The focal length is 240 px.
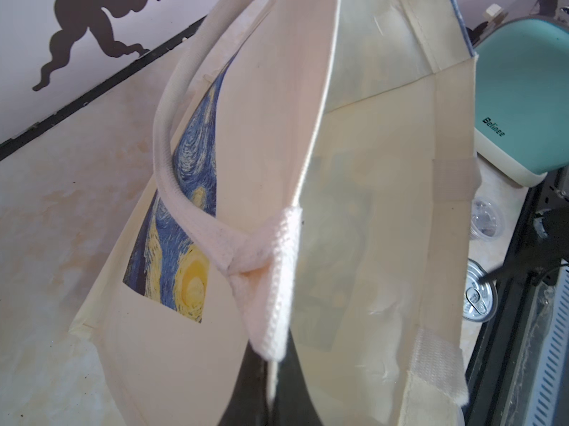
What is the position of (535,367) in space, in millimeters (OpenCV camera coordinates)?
(381, 222, 406)

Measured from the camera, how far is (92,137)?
34.6 cm

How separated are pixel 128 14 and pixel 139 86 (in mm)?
113

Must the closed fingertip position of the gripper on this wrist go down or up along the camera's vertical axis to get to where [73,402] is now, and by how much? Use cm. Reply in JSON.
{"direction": "down", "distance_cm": 15.5}

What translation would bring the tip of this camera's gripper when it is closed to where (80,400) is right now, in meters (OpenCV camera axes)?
(-0.226, 0.153, 0.164)

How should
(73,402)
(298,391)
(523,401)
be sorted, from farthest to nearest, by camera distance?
(523,401)
(73,402)
(298,391)

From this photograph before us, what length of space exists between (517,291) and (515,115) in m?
0.294

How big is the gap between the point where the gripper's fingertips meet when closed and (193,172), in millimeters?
111

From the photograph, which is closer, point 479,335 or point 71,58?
point 71,58

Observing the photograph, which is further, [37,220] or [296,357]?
[37,220]

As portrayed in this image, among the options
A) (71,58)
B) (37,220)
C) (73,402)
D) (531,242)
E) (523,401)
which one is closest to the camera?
(73,402)

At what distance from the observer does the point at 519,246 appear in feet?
1.564

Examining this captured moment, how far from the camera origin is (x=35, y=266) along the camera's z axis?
282 millimetres

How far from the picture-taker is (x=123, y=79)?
40.1 centimetres

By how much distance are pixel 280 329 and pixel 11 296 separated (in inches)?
15.56

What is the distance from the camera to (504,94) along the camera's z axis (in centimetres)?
45.4

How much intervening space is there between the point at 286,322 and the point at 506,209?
61.0 centimetres

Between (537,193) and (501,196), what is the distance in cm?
9.3

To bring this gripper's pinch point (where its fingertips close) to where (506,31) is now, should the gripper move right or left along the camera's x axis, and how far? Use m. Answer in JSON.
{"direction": "right", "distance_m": 0.362}

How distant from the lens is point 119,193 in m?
0.333

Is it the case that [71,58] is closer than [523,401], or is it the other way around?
[71,58]

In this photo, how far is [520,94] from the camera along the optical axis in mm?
439

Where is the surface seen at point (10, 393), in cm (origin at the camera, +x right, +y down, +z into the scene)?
(-30.4, 18.8, 24.6)

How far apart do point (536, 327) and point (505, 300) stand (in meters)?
0.056

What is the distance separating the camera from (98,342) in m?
0.276

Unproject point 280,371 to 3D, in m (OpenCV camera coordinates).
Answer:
(-0.002, 0.044, 0.072)

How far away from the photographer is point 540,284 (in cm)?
45.5
